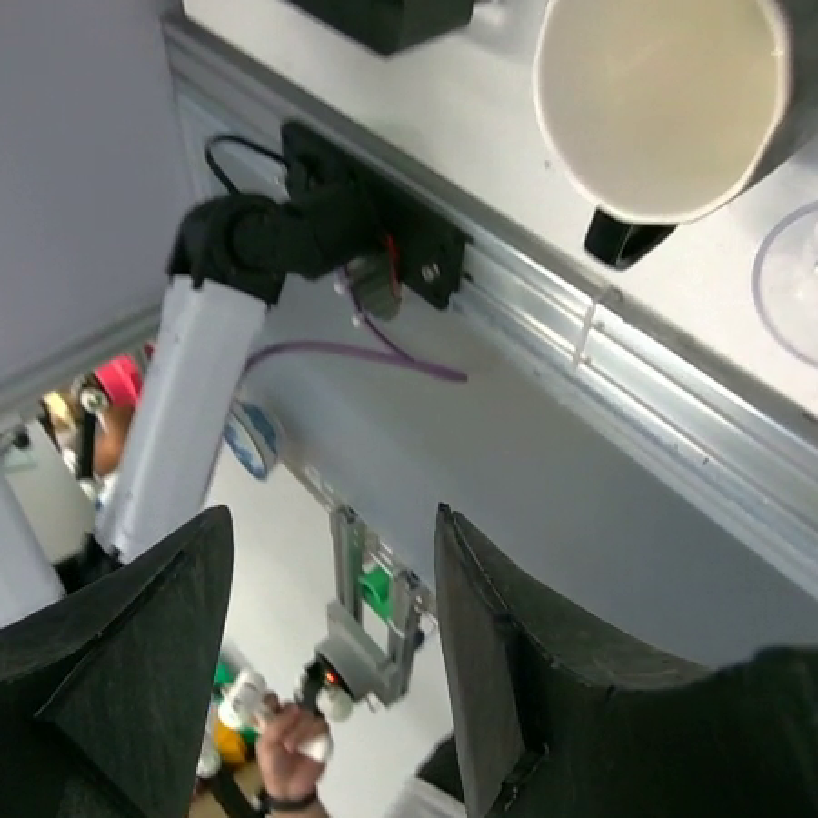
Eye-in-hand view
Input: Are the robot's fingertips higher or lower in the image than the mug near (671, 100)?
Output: lower
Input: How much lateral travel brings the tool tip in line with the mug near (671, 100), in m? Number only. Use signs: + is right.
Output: +0.113
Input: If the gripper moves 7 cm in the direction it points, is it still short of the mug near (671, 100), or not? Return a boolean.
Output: true
